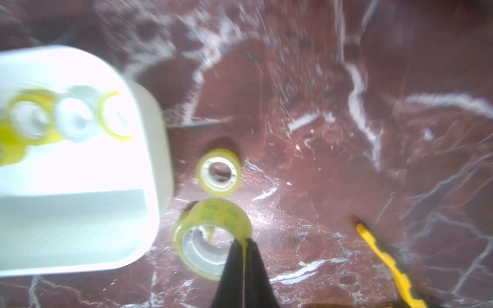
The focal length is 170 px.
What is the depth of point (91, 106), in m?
0.172
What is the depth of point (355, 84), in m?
0.179
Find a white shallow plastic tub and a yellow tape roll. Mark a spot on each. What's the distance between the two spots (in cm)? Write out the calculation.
White shallow plastic tub: at (86, 195), depth ≈ 20.8 cm
Yellow tape roll: at (219, 186), depth ≈ 18.8 cm
Gap across the image ≈ 16.4 cm
Depth gap = 20.8 − 18.8 = 2.0 cm
Straight-line distance = √(gap across the image² + depth gap²) = √(16.4² + 2.0²) = 16.5 cm
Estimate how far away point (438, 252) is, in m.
0.210
